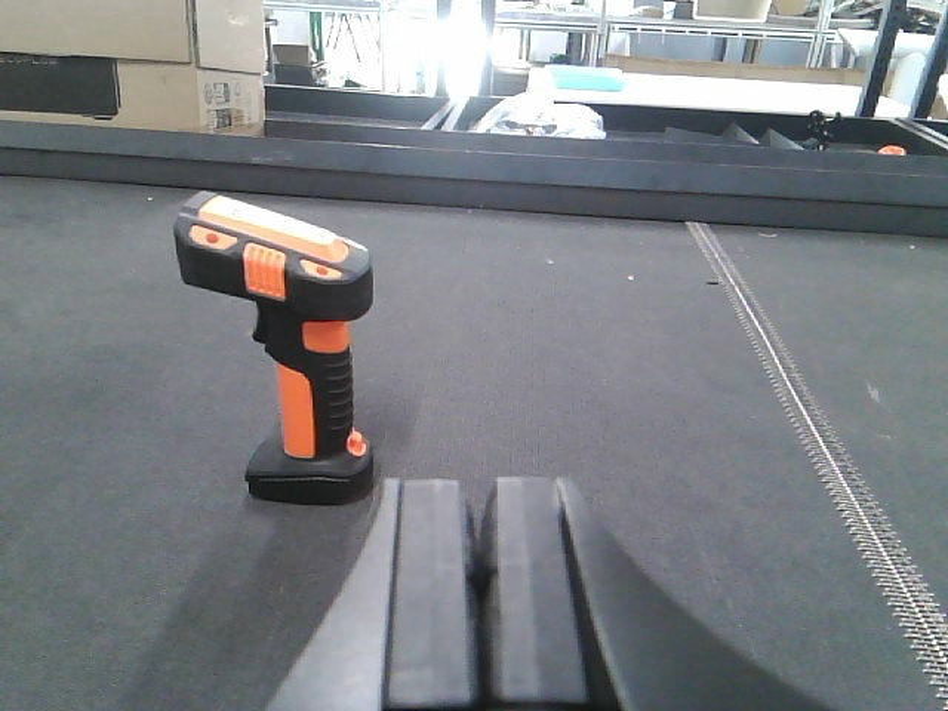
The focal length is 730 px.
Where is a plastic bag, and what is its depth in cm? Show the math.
Position in the image: (525, 114)
Opposite edges: (487, 111), (601, 117)
Size in pixels = √((601 − 487)² + (117 − 111)²) = 114 px
True size ≈ 26.7 cm
Depth = focal length × true size ÷ size in pixels = 730 × 26.7 ÷ 114 = 171.0 cm
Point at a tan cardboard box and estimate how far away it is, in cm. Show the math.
Position in the image: (166, 97)
Opposite edges: (131, 126), (135, 63)
Size in pixels = √((135 − 131)² + (126 − 63)²) = 63 px
True size ≈ 8.4 cm
Depth = focal length × true size ÷ size in pixels = 730 × 8.4 ÷ 63 = 97.3 cm
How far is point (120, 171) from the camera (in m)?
1.031
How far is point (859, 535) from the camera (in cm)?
45.5
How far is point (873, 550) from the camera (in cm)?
44.3
